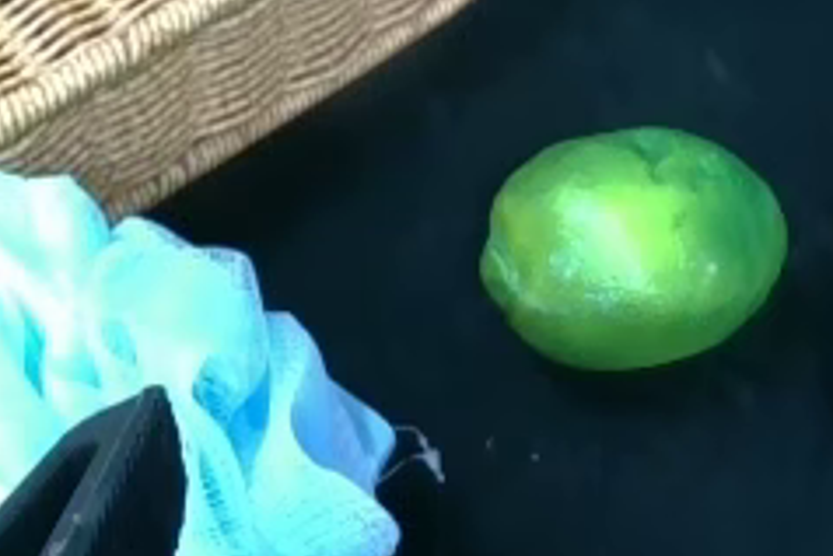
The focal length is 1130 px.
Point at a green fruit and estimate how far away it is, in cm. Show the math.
Position in the image: (635, 257)
Endpoints: (484, 250), (785, 250)
Size in the image = 785 − 484 = 301 px
Real size ≈ 8.0 cm
Depth = focal length × real size ÷ size in the image = 1130 × 8.0 ÷ 301 = 30.0 cm
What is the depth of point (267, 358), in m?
0.23
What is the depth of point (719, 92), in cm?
36.6
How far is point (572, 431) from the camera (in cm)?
32.1
